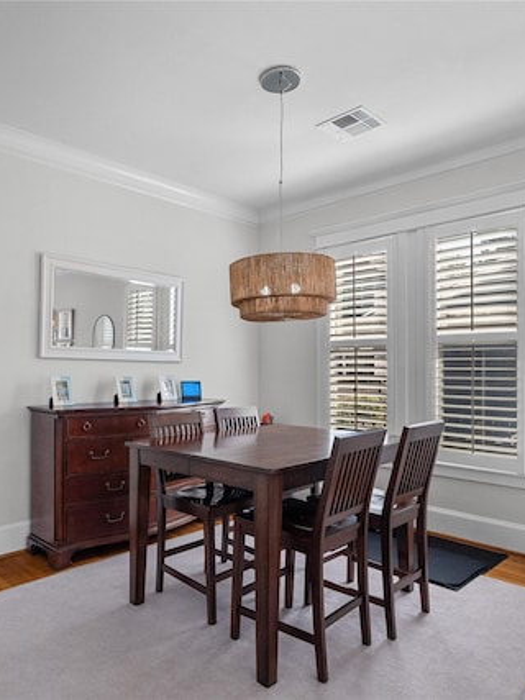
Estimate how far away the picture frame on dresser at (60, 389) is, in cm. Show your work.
Edges: (60, 375), (61, 406)
Physical size ≈ 21.6 cm
Size in the image = √((61 - 60)² + (406 - 375)²) = 31 px
Focal length ≈ 530 px
Depth = focal length × physical size / size in the image = 530 × 21.6 / 31 = 369.3 cm
